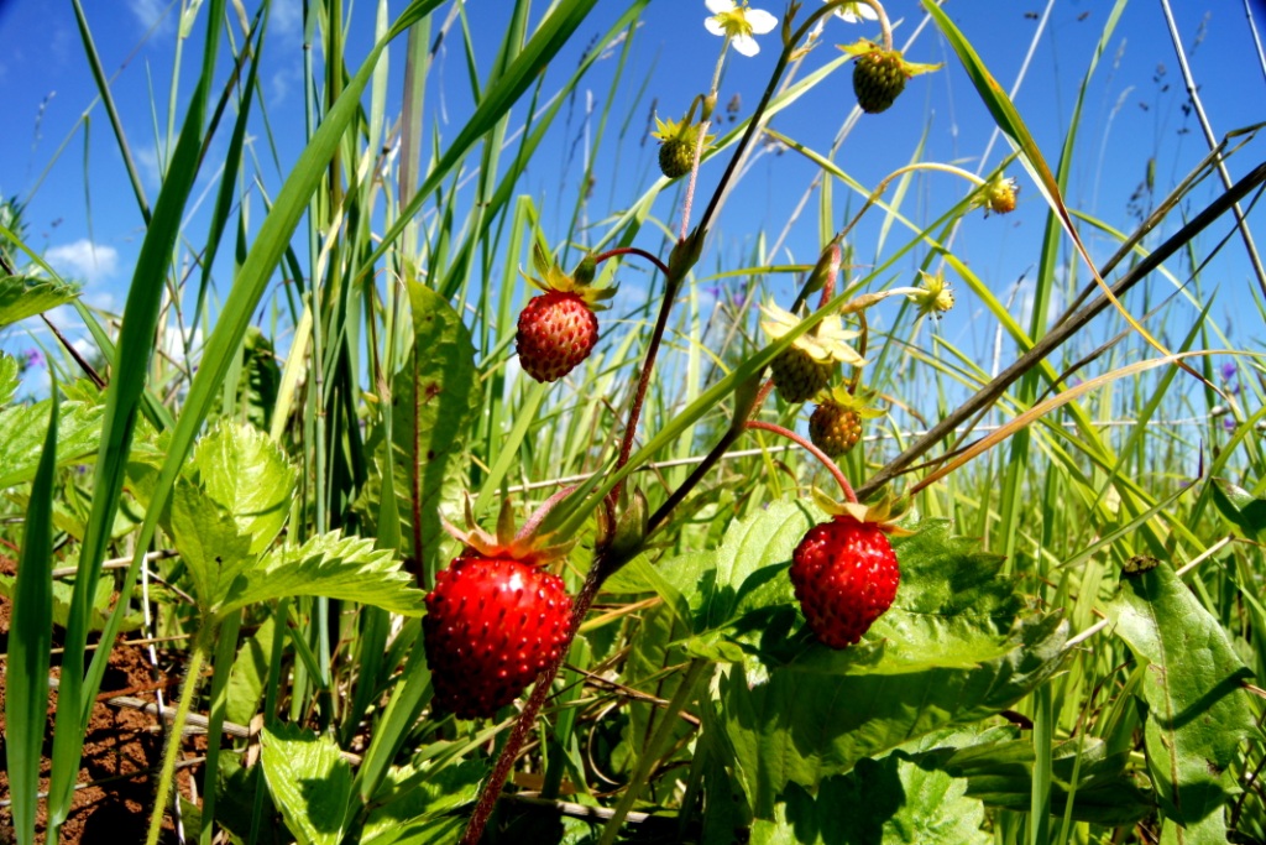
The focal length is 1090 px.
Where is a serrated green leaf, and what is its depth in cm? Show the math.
Location: (872, 708)
Opposite edges: (734, 749), (1063, 652)
Apparent size = sqrt((1063 - 734)^2 + (749 - 652)^2) = 343 px
Actual size ≈ 3.9 cm
Depth = focal length * actual size / apparent size = 1090 * 3.9 / 343 = 12.4 cm
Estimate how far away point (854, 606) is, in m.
0.108
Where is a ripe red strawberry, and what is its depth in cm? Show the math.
Location: (491, 631)
Opposite edges: (446, 709), (529, 564)
Apparent size = sqrt((529 - 446)^2 + (709 - 564)^2) = 167 px
Actual size ≈ 1.6 cm
Depth = focal length * actual size / apparent size = 1090 * 1.6 / 167 = 10.4 cm
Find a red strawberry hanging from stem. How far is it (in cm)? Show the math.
Location: (559, 318)
Opposite edges: (544, 381), (586, 256)
Apparent size = sqrt((586 - 544)^2 + (381 - 256)^2) = 132 px
Actual size ≈ 1.5 cm
Depth = focal length * actual size / apparent size = 1090 * 1.5 / 132 = 12.4 cm
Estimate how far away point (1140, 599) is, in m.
0.131
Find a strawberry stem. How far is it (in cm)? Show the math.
Location: (812, 453)
Opposite edges: (753, 420), (856, 494)
Apparent size = sqrt((856 - 753)^2 + (494 - 420)^2) = 127 px
Actual size ≈ 1.3 cm
Depth = focal length * actual size / apparent size = 1090 * 1.3 / 127 = 11.2 cm
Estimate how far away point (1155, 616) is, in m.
0.130
